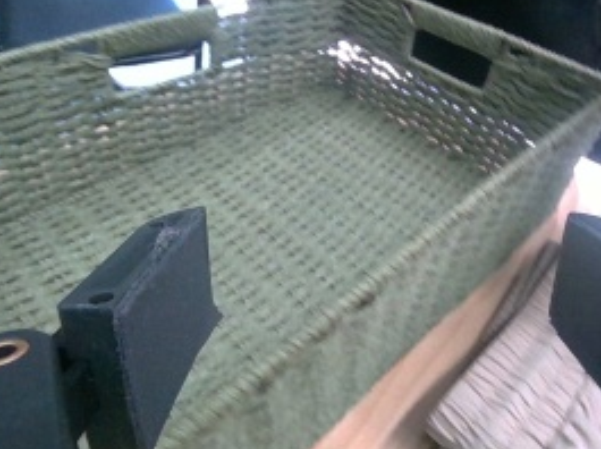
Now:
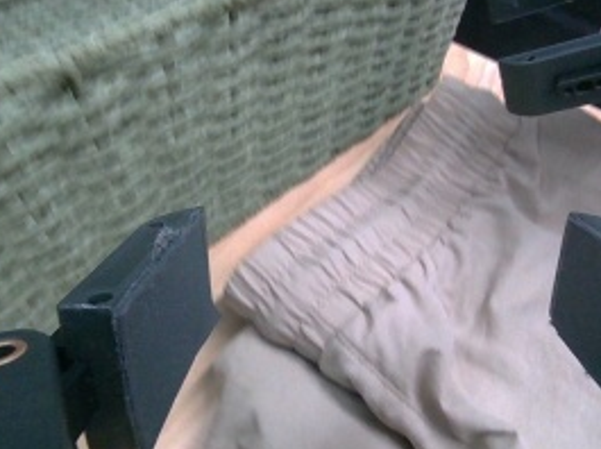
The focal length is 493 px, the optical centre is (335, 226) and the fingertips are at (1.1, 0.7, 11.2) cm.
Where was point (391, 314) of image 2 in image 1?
out of view
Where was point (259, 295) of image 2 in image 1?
[459, 432]
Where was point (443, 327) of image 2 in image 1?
out of view
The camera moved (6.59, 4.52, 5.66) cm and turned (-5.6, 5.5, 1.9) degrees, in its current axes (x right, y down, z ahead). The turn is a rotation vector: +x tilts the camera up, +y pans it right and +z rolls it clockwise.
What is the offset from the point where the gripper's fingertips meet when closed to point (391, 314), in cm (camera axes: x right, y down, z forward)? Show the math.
In image 1: out of view, so can't triangulate
Estimated depth: about 17.5 cm
Right of the camera = (x - centre x) * depth / focal length = (391 - 335) * 17.5 / 493 = 2.0 cm
Down from the camera = (y - centre y) * depth / focal length = (314 - 226) * 17.5 / 493 = 3.1 cm
From the fingertips = (right, down, depth) - fingertips = (2.0, 3.1, 17.5) - (1.1, 0.7, 11.2) = (0.9, 2.4, 6.3) cm
If I closed now, would that point be between the fingertips? no
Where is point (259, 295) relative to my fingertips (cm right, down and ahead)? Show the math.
In image 1: (459, 432)
Lens distortion: small
With the camera's turn undone = (459, 432) rotated by (5.6, -5.5, -1.9) degrees = (412, 371)
Disparity in x = 412 - 259 = 153 px
Pixels from centre = 412 - 335 = 77 px
Depth = (focal length * move right - pixels from centre * move ahead) / disparity = (493 * 6.59 - 77 * 5.66) / 153 = (3248.87 - 435.82) / 153 = 2813.05 / 153 = 18.4 cm
Right of the camera = (x - centre x) * depth / focal length = (259 - 335) * 18.4 / 493 = -2.8 cm
Down from the camera = (y - centre y) * depth / focal length = (295 - 226) * 18.4 / 493 = 2.6 cm
From the fingertips = (right, down, depth) - fingertips = (-2.8, 2.6, 18.4) - (1.1, 0.7, 11.2) = (-3.9, 1.9, 7.2) cm
If I closed now, would that point be between the fingertips? no
